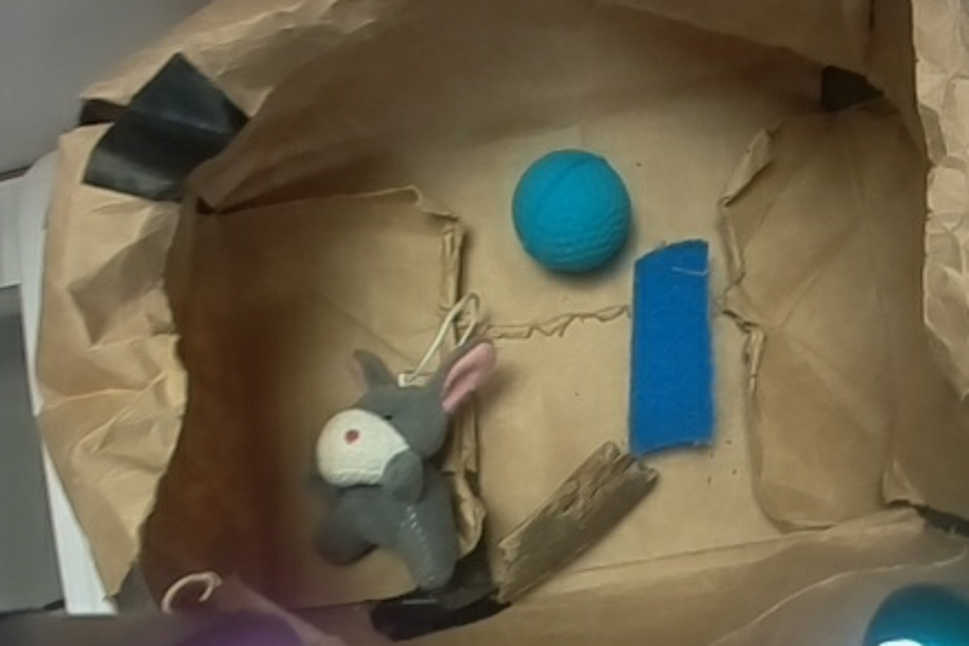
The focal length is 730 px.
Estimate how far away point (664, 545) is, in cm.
26.8
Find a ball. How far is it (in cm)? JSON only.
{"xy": [571, 198], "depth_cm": 24.2}
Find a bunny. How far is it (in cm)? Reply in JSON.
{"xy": [379, 445], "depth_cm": 22.3}
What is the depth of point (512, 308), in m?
0.275
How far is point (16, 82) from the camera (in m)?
0.253
